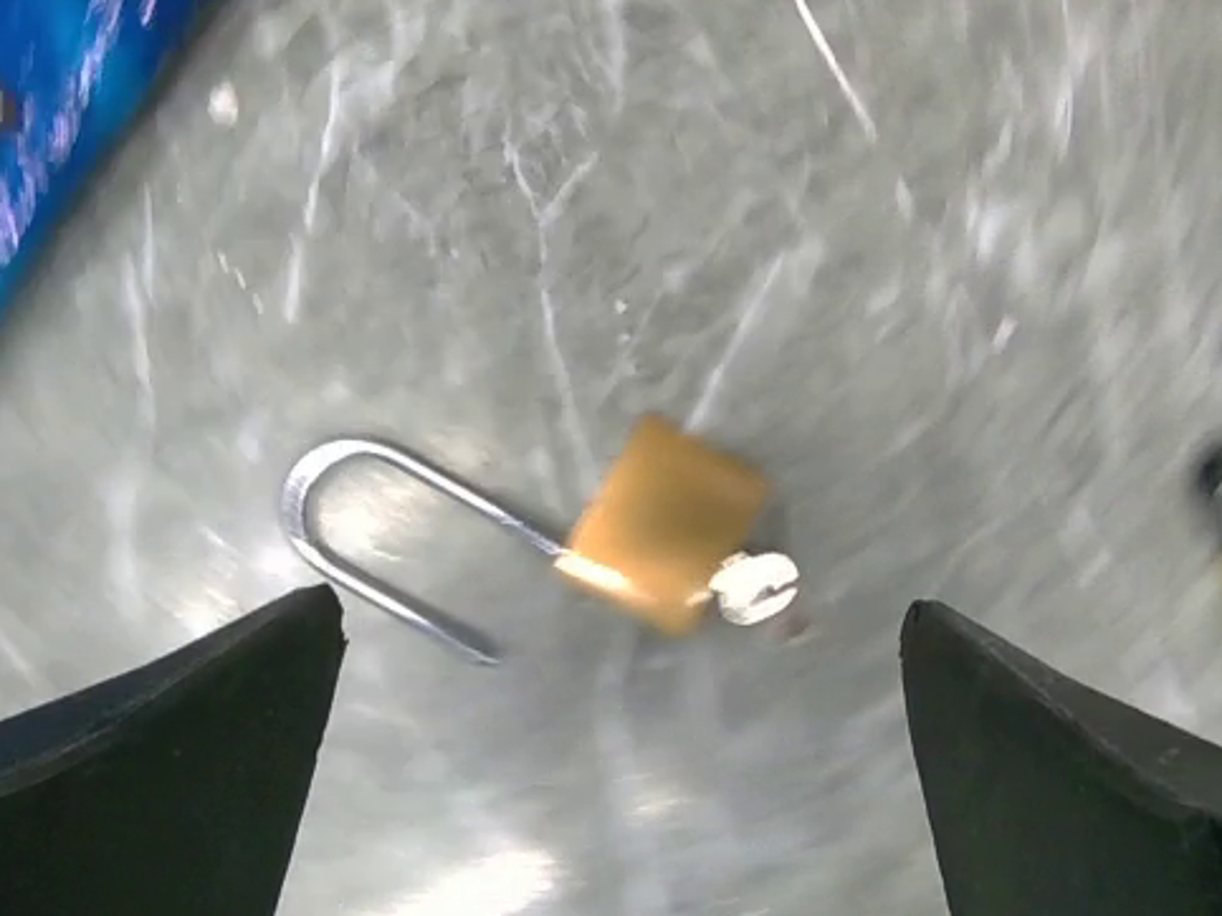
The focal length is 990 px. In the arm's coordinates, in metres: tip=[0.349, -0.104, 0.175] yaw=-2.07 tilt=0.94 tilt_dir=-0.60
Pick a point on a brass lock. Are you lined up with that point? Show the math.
Brass lock: at (659, 540)
Where the gripper would land, going straight down: (576, 584)
Error right in the picture ~ 0.025 m
Error up in the picture ~ 0.013 m
Picture right, in the arm's axes = (cos(yaw), sin(yaw)) = (cos(-2.07), sin(-2.07)) = (-0.479, -0.878)
Picture up, in the arm's axes = (-sin(yaw), cos(yaw)) = (0.878, -0.479)
Move = error right * picture right + error up * picture up = 0.025 * (-0.479, -0.878) + 0.013 * (0.878, -0.479) = (-0.001, -0.028) m
New position = tip + move = (0.349, -0.104) + (-0.001, -0.028) = (0.348, -0.132) m
Length of the move = sqrt((-0.001)**2 + (-0.028)**2) = 0.028 m
Lined up (within 0.02 m)? 0.028 >= 0.02, so no
